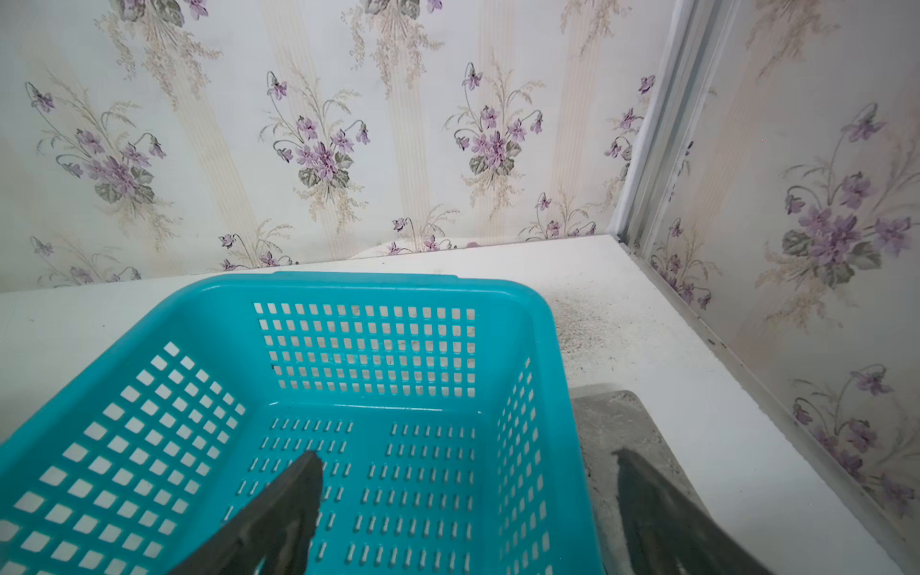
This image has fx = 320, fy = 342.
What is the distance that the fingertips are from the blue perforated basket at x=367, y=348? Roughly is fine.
17cm
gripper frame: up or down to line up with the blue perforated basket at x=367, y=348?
down
